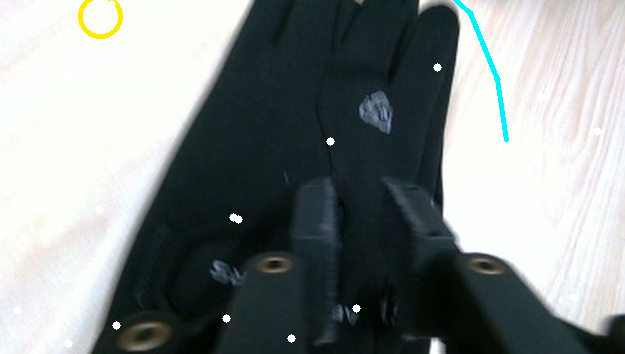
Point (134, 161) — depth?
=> The camera sees point (134, 161) at a depth of 15.6 centimetres.
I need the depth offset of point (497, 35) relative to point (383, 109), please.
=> The camera's distance to point (497, 35) is greater than its distance to point (383, 109) by 4.0 centimetres.
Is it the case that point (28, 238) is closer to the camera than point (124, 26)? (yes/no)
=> yes
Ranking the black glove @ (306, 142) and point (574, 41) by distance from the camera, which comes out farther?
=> When the black glove @ (306, 142) and point (574, 41) are compared by camera distance, the farther is point (574, 41).
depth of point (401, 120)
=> Point (401, 120) appears at a camera distance of 17.5 centimetres.
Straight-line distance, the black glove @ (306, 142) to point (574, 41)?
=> Between the black glove @ (306, 142) and point (574, 41), the distance is 19.2 centimetres.
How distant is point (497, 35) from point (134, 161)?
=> The direct distance between point (134, 161) and point (497, 35) works out to 21.3 centimetres.
